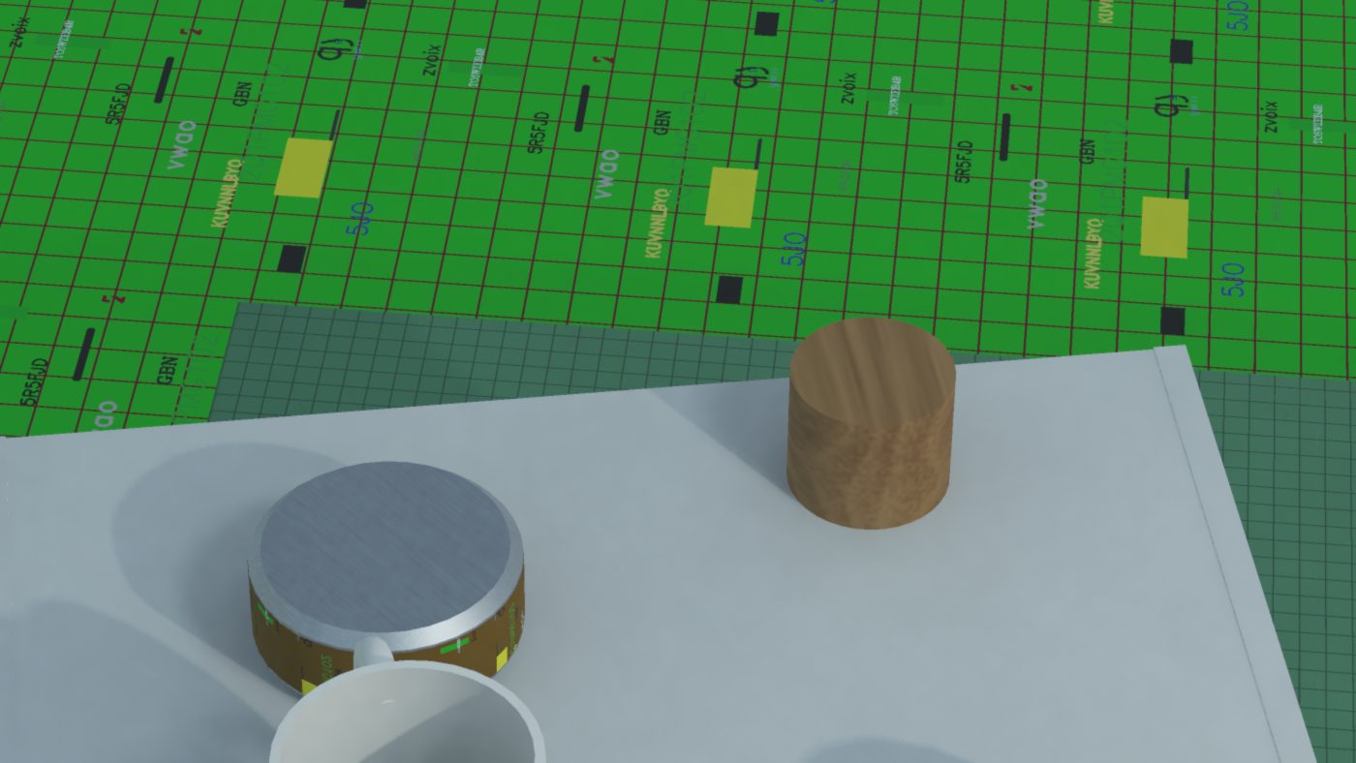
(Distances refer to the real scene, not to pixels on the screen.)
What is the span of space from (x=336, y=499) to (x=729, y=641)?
13.0cm

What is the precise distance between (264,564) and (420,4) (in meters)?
1.896

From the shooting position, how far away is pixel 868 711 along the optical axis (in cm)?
147.1

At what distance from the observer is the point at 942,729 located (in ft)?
4.809

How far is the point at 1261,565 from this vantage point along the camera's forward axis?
202.9 cm

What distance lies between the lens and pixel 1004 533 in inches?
60.31

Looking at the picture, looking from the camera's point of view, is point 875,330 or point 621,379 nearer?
point 875,330

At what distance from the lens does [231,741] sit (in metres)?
1.459

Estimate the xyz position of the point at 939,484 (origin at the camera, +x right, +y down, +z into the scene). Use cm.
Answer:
(8.4, 3.3, 153.6)

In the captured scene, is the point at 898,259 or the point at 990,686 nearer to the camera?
the point at 990,686

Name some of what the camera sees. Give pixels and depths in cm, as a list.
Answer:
- can (385, 572): 146.5 cm

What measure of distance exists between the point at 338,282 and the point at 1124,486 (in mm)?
1605

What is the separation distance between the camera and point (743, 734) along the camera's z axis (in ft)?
4.801

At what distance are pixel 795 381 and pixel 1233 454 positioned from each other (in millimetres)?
600

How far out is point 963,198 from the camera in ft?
10.433

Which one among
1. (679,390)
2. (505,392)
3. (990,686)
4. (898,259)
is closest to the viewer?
(990,686)

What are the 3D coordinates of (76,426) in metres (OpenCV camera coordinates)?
(-0.377, 0.028, 3.002)

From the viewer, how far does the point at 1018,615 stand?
1504 millimetres
